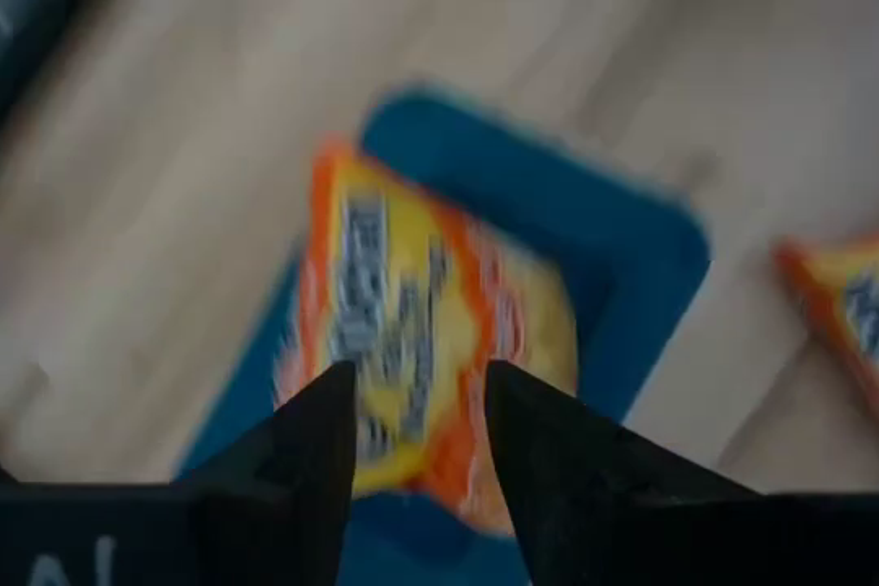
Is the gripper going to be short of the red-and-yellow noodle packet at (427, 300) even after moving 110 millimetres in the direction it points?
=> nope
